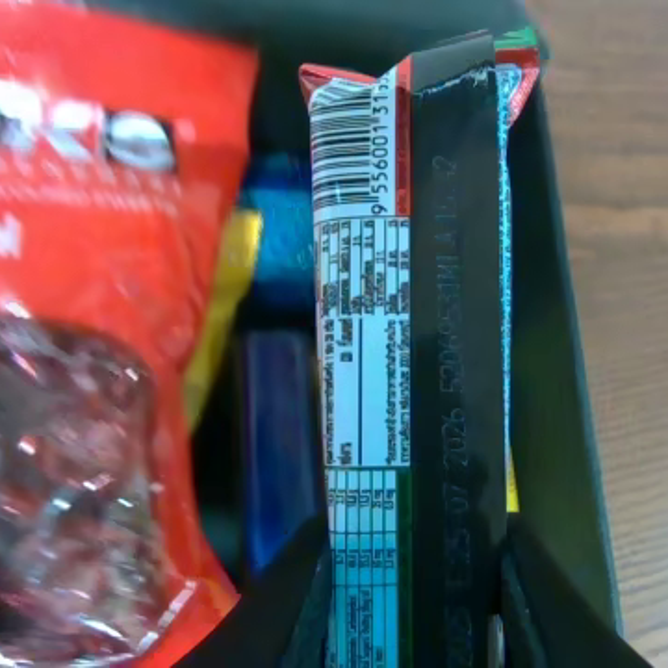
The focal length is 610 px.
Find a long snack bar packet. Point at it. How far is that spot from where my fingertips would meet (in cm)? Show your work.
Where the fingertips would meet: pixel (405, 548), depth ≈ 9.5 cm
Long snack bar packet: pixel (409, 127), depth ≈ 8.4 cm
Forward = object depth - fingertip depth = 8.4 - 9.5 = -1.1 cm
Right of the fingertips ≈ 0.1 cm
Down from the fingertips ≈ -6.3 cm
Distance = sqrt(forward^2 + right^2 + down^2) = sqrt((-1.1)^2 + 0.1^2 + (-6.3)^2) = 6.4 cm
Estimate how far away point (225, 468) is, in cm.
18.9
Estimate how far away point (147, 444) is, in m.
0.116
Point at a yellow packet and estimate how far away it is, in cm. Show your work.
Pixel: (244, 229)
Edges: (192, 426), (248, 211)
Size in the image = sqrt((248 - 192)^2 + (426 - 211)^2) = 222 px
Physical size ≈ 6.0 cm
Distance = focal length * physical size / size in the image = 610 * 6.0 / 222 = 16.5 cm
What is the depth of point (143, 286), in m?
0.121
